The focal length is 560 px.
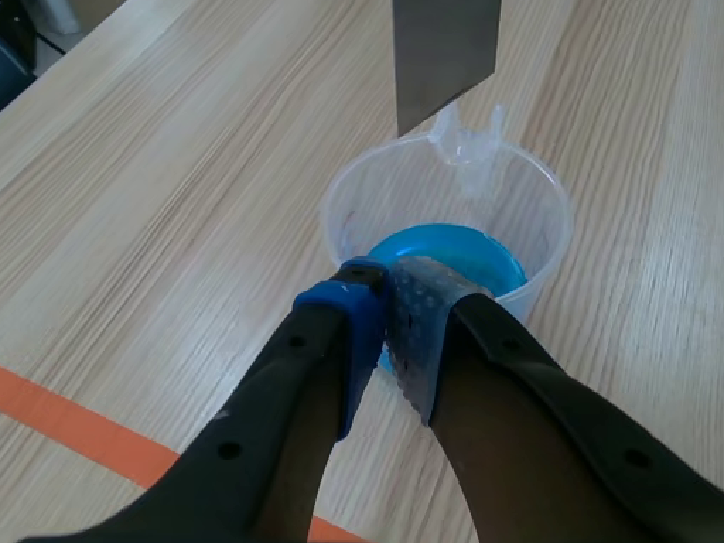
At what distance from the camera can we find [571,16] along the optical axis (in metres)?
0.438

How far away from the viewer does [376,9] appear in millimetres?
475

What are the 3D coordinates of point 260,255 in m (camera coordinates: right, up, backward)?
(-0.059, 0.009, -0.322)

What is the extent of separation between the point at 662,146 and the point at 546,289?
0.438 ft

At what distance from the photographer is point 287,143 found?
0.380 m

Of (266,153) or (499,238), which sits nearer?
(499,238)

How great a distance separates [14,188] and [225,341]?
0.718 ft

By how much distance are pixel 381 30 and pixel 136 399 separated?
342mm

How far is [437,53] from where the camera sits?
16.0cm

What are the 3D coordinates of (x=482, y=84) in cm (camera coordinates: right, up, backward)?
(8.4, 13.2, -39.8)

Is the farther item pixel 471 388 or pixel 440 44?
pixel 440 44

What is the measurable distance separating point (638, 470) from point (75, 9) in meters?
2.468

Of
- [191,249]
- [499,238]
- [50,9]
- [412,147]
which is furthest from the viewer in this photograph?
[50,9]

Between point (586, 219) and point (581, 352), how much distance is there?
86 mm

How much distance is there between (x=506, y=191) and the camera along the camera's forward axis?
0.246 meters

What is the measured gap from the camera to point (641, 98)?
0.374 meters

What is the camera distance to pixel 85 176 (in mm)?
381

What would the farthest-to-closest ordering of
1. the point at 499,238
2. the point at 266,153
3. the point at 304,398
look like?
the point at 266,153
the point at 499,238
the point at 304,398

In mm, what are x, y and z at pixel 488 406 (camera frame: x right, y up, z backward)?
(20, -22, -90)

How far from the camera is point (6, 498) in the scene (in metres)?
0.247

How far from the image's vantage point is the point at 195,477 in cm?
6.4

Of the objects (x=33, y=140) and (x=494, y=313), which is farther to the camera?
(x=33, y=140)

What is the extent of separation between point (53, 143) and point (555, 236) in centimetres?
37.2
